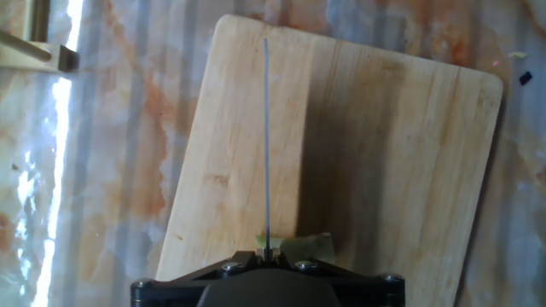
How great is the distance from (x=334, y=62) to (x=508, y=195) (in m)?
0.183

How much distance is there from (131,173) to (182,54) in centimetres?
10.9

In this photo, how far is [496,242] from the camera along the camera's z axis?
324 mm

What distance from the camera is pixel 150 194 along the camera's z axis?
32.4 centimetres

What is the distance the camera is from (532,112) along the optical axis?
0.325 metres

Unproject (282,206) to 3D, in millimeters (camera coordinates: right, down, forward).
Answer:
(6, 45, 306)

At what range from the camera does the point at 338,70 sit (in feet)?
1.009

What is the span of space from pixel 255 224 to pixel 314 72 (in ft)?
0.425

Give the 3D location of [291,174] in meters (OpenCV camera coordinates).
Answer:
(0.013, 0.019, 0.306)

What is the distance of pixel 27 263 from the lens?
32.3 cm

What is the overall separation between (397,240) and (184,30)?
24.6cm

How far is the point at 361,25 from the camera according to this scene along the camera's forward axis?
0.325 m

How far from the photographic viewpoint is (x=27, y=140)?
0.324 metres

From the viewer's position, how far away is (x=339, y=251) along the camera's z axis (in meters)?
0.307

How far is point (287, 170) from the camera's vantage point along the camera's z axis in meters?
0.306

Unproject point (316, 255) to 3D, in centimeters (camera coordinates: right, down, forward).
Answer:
(3.1, 8.0, 29.1)

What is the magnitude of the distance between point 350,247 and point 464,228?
0.092 meters

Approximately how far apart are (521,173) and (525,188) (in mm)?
13
